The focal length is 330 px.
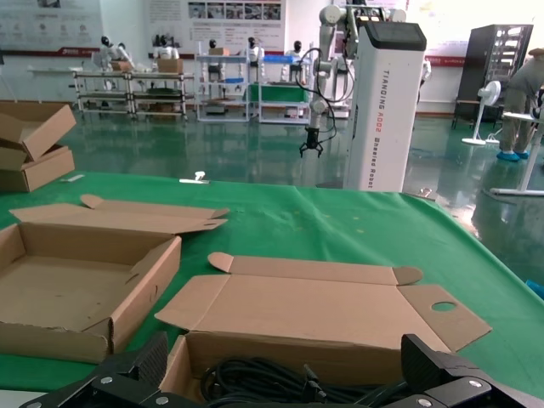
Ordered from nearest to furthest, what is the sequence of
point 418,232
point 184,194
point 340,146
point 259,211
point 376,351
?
point 376,351 < point 418,232 < point 259,211 < point 184,194 < point 340,146

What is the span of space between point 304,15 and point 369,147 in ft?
15.74

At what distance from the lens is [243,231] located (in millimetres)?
588

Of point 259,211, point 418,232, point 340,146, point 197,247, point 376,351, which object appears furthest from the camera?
point 340,146

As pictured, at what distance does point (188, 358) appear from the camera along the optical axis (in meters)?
0.30

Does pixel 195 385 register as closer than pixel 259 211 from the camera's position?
Yes

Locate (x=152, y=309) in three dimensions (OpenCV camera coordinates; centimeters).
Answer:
(-14.1, 12.2, 38.6)

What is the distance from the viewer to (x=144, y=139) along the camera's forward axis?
13.869 feet

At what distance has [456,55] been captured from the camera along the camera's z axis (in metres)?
5.35

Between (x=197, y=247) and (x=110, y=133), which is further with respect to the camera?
(x=110, y=133)

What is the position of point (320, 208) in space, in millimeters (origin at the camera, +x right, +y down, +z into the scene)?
(95, 7, 685)

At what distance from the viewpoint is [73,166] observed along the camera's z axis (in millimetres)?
863

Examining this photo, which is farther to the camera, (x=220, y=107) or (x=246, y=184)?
(x=220, y=107)

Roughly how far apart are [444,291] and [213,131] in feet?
15.12

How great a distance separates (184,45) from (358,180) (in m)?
5.17

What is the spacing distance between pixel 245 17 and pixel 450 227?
5.82 m

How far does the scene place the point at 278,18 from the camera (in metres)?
5.42

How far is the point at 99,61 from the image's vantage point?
18.041ft

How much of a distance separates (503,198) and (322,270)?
3035mm

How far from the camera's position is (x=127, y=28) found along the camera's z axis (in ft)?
18.24

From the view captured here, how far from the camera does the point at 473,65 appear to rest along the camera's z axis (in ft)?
17.12

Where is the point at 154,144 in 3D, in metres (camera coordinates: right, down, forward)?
(-1.466, -0.755, 4.081)

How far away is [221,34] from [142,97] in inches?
66.53
